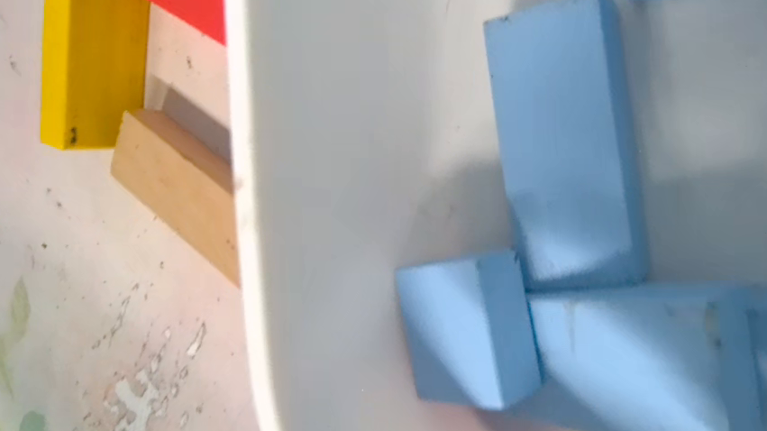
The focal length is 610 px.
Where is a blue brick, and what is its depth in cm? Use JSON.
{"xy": [557, 57], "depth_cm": 13.4}
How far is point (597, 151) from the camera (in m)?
0.131
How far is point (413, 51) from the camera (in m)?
0.151
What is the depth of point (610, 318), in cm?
12.4
